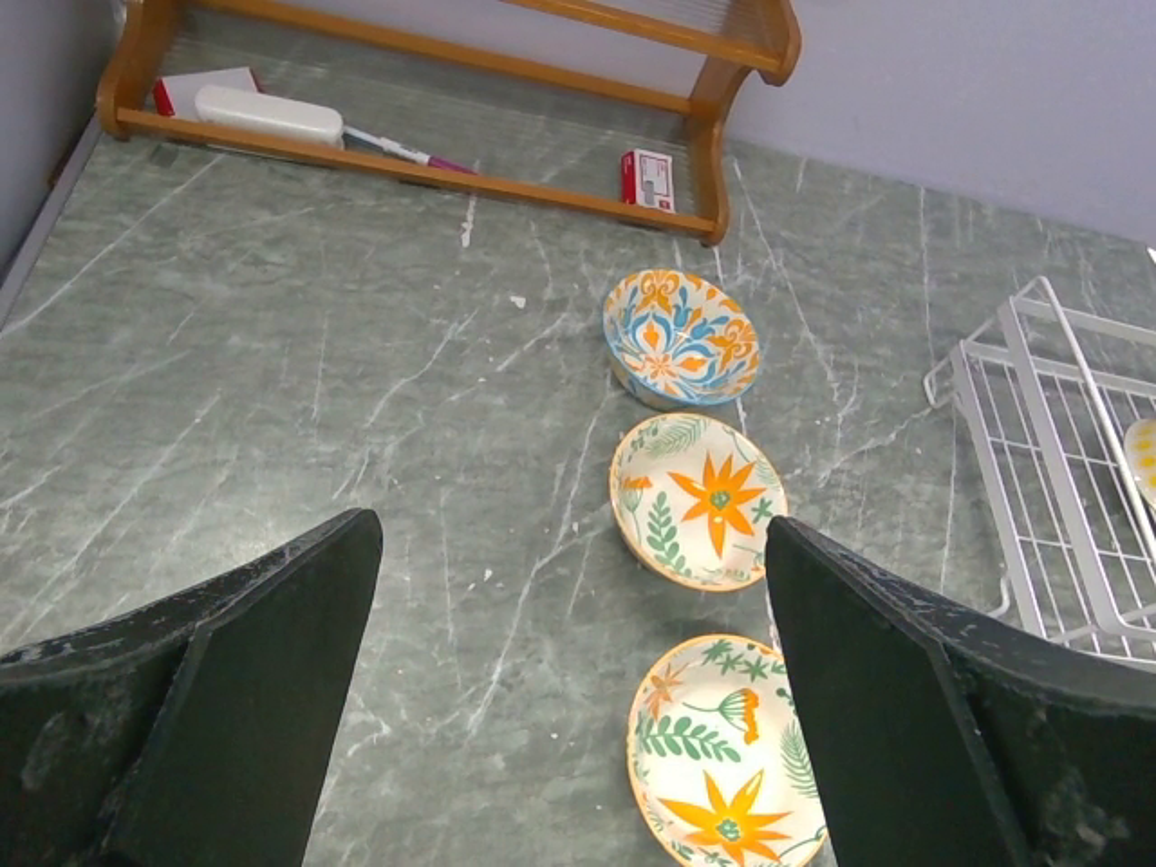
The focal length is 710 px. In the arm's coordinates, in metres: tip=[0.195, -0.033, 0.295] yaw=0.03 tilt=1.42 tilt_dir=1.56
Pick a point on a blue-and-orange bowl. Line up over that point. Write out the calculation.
Blue-and-orange bowl: at (680, 338)
Where the gripper would land: (437, 732)
Error right in the picture: about 0.155 m
Error up in the picture: about 0.296 m
Picture right, in the arm's axes = (cos(yaw), sin(yaw)) = (cos(0.03), sin(0.03)) = (1.000, 0.030)
Picture up, in the arm's axes = (-sin(yaw), cos(yaw)) = (-0.030, 1.000)
Move = error right * picture right + error up * picture up = 0.155 * (1.000, 0.030) + 0.296 * (-0.030, 1.000) = (0.146, 0.301) m
New position = tip + move = (0.195, -0.033) + (0.146, 0.301) = (0.341, 0.268) m
Length of the move = sqrt(0.146^2 + 0.301^2) = 0.335 m
Lined up before moving (within 0.02 m)? 0.335 >= 0.02, so no
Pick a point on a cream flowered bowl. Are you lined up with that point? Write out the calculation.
Cream flowered bowl: at (696, 495)
Where the gripper would land: (437, 732)
Error right in the picture: about 0.159 m
Error up in the picture: about 0.160 m
Picture right, in the arm's axes = (cos(yaw), sin(yaw)) = (cos(0.03), sin(0.03)) = (1.000, 0.030)
Picture up, in the arm's axes = (-sin(yaw), cos(yaw)) = (-0.030, 1.000)
Move = error right * picture right + error up * picture up = 0.159 * (1.000, 0.030) + 0.160 * (-0.030, 1.000) = (0.154, 0.165) m
New position = tip + move = (0.195, -0.033) + (0.154, 0.165) = (0.349, 0.132) m
Length of the move = sqrt(0.154^2 + 0.165^2) = 0.226 m
Lined up (within 0.02 m)? 0.226 >= 0.02, so no
